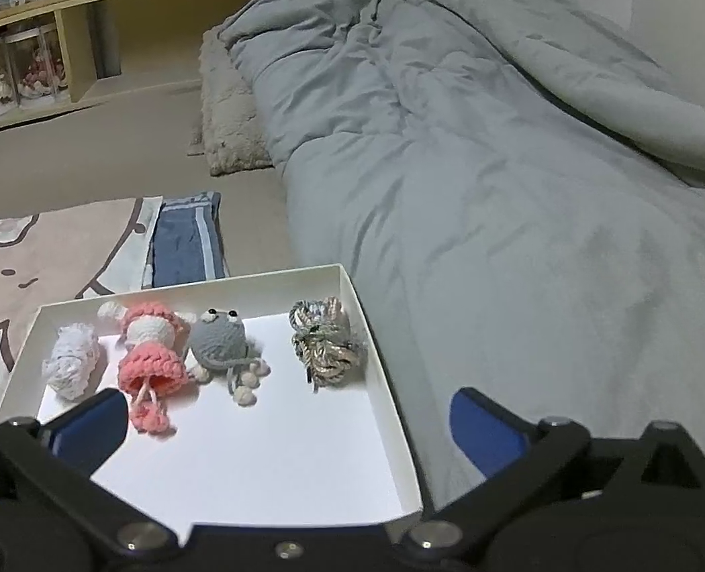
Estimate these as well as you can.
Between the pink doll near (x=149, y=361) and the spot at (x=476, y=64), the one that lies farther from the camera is the spot at (x=476, y=64).
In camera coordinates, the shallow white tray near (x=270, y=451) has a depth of 37.4 cm.
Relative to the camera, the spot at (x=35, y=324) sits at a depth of 42.1 cm.
